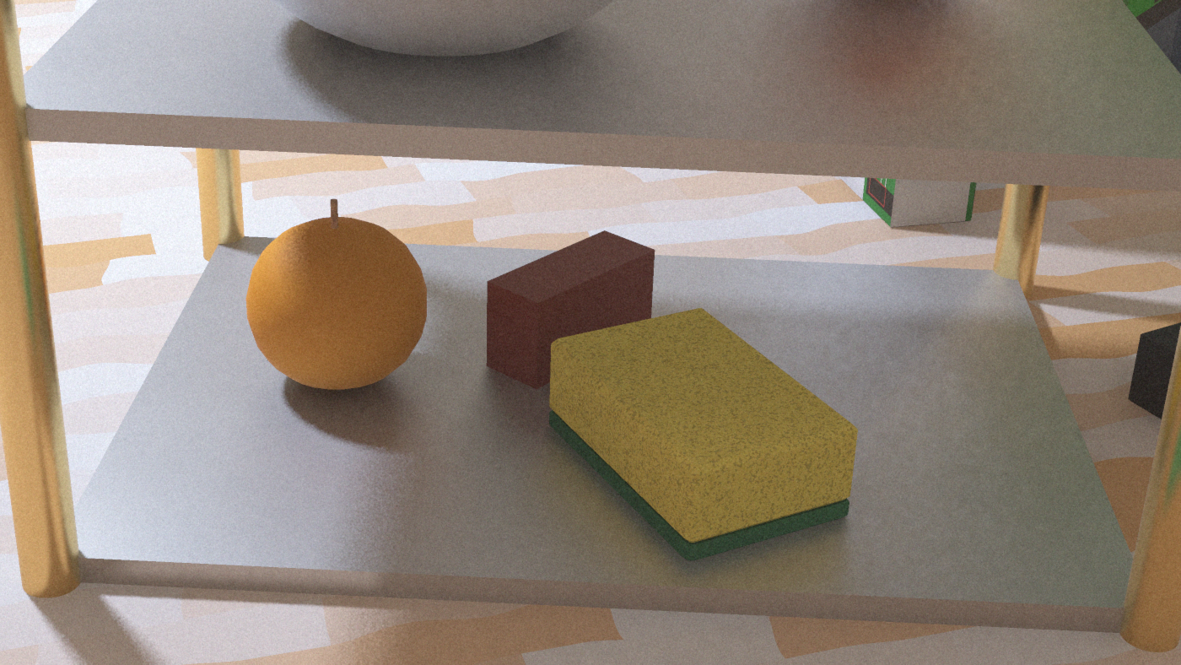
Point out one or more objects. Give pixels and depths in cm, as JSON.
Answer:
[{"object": "block", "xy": [565, 301], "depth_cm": 63.4}]

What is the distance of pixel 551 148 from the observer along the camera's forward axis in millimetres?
471

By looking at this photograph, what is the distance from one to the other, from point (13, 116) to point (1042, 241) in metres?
0.48

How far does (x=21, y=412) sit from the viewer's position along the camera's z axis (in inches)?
19.83

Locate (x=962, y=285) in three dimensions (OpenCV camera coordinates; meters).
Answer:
(0.152, -0.019, 0.728)

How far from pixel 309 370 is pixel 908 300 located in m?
0.25

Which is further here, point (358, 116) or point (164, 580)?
point (164, 580)

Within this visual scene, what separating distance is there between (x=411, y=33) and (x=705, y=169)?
0.09 metres

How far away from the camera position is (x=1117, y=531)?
22.35 inches

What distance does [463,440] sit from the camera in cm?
60.5

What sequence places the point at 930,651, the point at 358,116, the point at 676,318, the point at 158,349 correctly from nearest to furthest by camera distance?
the point at 358,116 → the point at 930,651 → the point at 676,318 → the point at 158,349

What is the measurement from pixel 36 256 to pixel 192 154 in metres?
0.37

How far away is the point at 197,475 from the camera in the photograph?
579 millimetres

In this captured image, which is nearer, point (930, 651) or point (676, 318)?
point (930, 651)

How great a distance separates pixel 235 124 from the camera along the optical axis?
471 millimetres

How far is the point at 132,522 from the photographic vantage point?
0.55 m

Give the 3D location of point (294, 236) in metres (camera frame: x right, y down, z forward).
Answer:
(-0.102, -0.033, 0.613)

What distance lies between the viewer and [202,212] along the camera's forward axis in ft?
2.42
